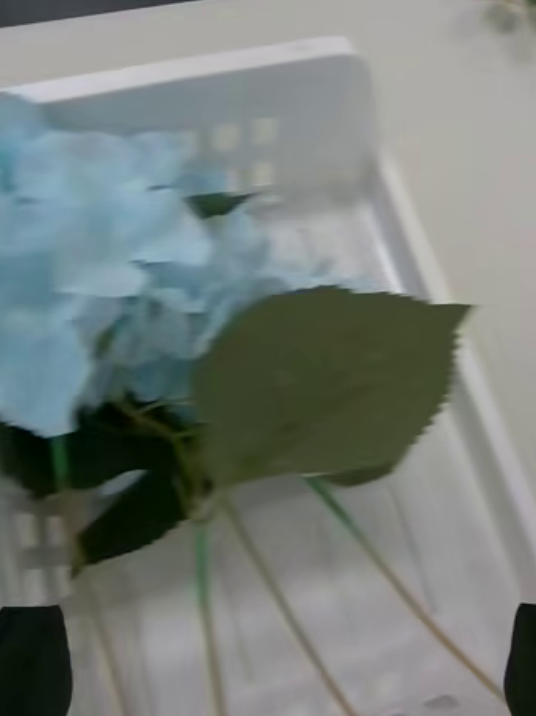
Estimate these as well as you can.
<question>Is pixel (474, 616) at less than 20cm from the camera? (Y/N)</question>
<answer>N</answer>
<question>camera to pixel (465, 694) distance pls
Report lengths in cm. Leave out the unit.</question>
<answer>32.9</answer>
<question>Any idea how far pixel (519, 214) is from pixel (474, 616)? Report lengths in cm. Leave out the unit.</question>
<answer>28.0</answer>
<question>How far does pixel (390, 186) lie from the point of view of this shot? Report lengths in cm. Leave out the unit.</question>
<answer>39.8</answer>
